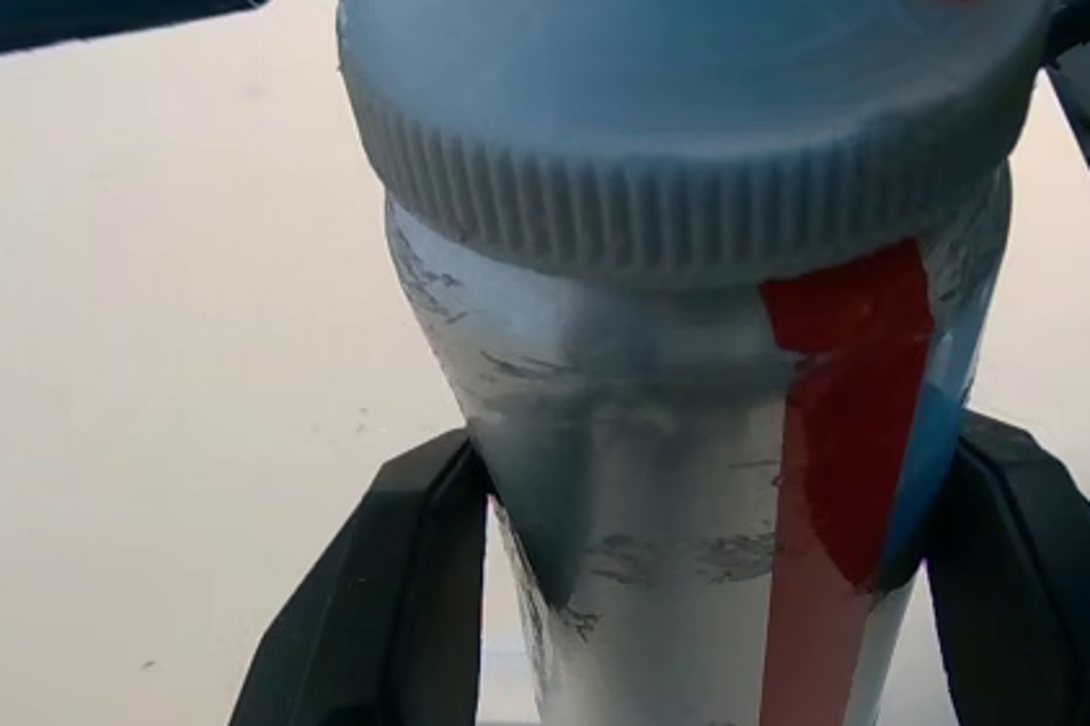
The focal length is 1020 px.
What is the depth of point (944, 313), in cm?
8.4
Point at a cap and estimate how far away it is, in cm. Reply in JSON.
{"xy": [652, 52], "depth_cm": 7.3}
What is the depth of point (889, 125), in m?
0.068
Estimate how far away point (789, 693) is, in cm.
12.2
